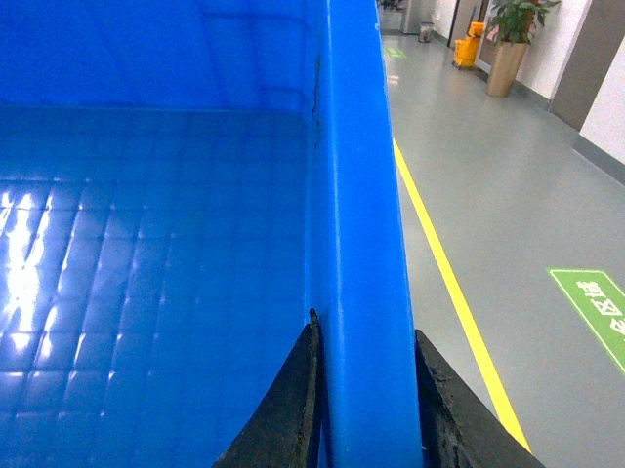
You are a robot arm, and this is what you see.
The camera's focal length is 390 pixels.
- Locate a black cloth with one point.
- No black cloth visible.
- How big is the depth gap between the spot at pixel (583, 312) and the spot at pixel (28, 349)? No need to be exact. Spell it out.
- One hundred forty-one centimetres.
- Find a green floor marking and give the pixel.
- (596, 303)
